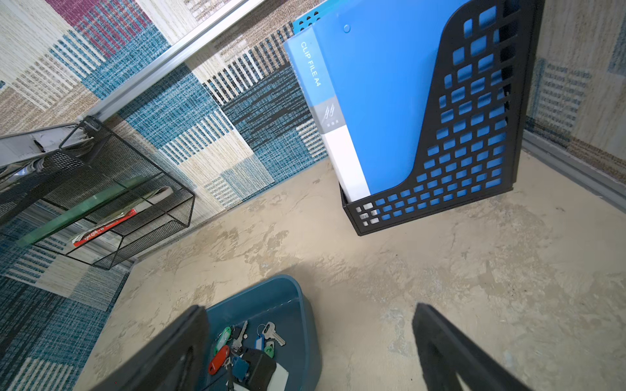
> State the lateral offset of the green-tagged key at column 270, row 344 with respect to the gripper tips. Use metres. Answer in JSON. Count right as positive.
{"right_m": -0.068}
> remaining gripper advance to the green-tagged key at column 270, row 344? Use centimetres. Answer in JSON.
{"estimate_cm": 16.7}
